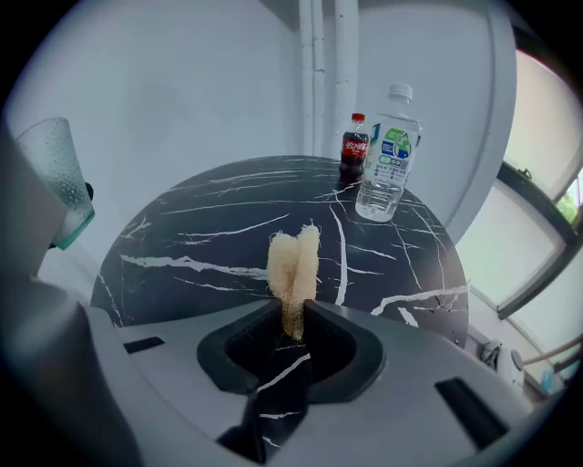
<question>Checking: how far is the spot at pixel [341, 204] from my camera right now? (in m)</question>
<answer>Somewhere near 0.243 meters.</answer>
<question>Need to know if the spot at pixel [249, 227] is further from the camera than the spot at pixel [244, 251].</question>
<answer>yes</answer>
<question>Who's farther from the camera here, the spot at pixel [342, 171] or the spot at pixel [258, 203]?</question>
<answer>Farther: the spot at pixel [342, 171]</answer>
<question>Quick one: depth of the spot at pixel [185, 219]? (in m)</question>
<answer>Looks like 0.238 meters.</answer>
